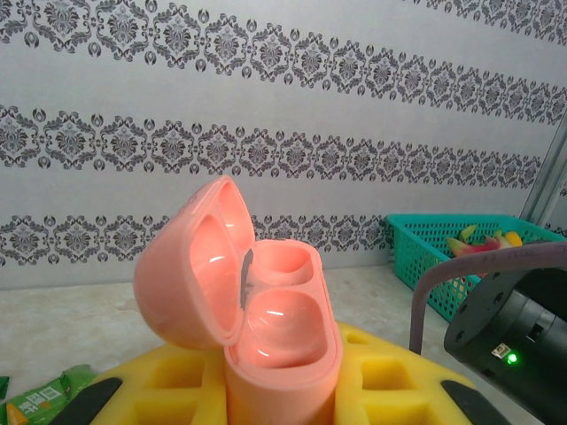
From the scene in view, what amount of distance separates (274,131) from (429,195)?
0.34 meters

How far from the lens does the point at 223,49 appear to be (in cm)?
43.7

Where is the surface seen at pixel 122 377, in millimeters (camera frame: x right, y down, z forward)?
(-29, 31, 65)

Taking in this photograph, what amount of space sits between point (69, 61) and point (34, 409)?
13.89 inches

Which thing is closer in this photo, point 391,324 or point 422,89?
point 391,324

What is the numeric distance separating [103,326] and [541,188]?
2.809 ft

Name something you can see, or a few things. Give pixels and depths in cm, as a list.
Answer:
- open salmon-pink charging case [275, 341]: 6.9 cm

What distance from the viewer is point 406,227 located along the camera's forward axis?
64.4 cm

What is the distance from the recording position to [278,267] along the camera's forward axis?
0.10 meters

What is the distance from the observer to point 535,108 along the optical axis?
0.66 meters

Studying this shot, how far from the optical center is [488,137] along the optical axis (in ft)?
2.13

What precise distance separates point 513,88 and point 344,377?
74.1cm

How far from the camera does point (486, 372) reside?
0.496 ft

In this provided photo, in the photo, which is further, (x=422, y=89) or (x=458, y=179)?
(x=458, y=179)

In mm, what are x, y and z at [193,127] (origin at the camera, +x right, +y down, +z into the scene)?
(-111, -117, 462)

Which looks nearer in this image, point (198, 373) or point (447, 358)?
point (198, 373)

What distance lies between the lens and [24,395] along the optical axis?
30.6 centimetres

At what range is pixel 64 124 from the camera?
0.41 meters
